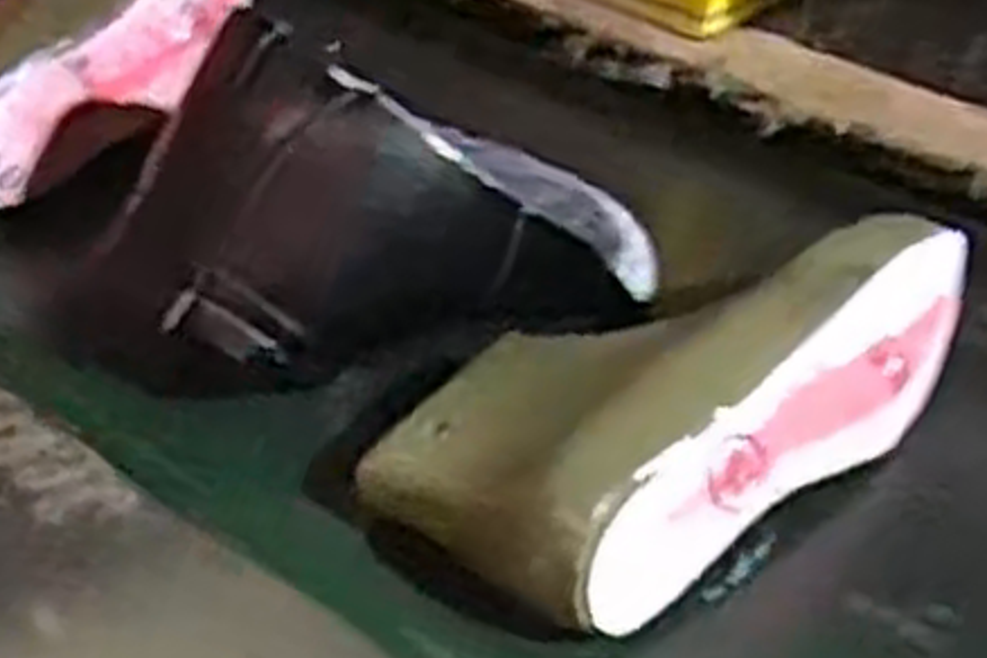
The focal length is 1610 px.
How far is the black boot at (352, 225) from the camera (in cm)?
67.4
